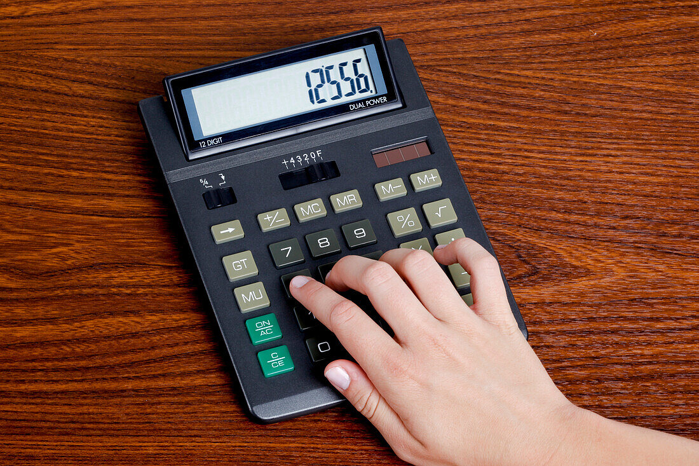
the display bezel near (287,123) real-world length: 0.12 m
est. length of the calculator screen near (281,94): 0.12 m
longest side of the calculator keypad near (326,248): 0.13 m
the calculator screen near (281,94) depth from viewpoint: 0.53 m
